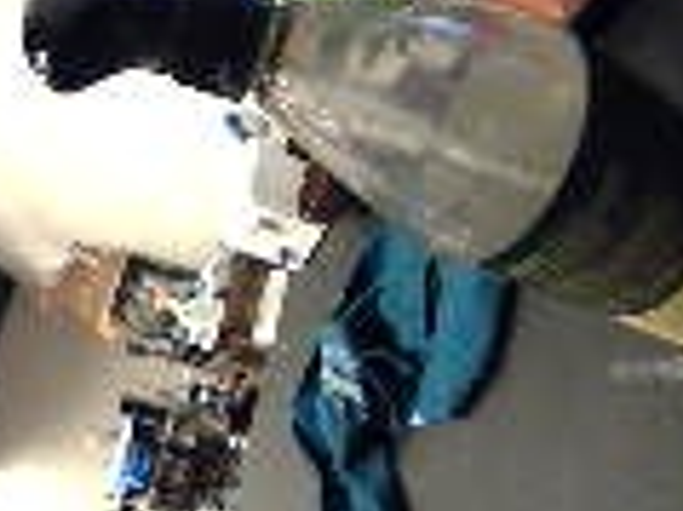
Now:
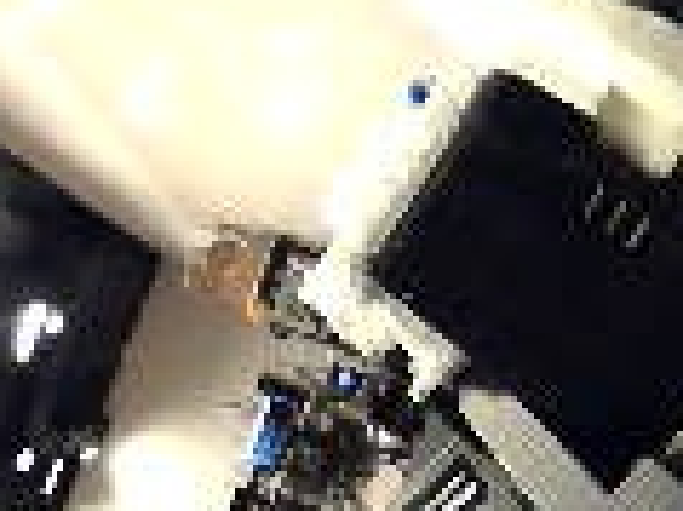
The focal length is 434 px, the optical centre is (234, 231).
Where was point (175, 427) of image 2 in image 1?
[38, 458]
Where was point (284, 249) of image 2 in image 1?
[136, 265]
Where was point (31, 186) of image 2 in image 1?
out of view
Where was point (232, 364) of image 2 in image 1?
[91, 386]
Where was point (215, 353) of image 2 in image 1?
[72, 376]
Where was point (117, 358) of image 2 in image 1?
out of view
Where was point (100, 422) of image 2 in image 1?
out of view
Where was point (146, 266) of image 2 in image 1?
out of view
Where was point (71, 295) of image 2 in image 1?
out of view
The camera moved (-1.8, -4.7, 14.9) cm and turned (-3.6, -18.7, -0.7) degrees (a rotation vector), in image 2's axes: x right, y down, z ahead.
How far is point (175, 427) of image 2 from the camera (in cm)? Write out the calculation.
Same point in image 1: (38, 458)
Lens distortion: too large to triangulate
Depth by eye ≈ 576.0 cm
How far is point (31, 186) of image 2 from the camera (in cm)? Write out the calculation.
Same point in image 1: out of view, so can't triangulate
Depth by eye ≈ 421.8 cm
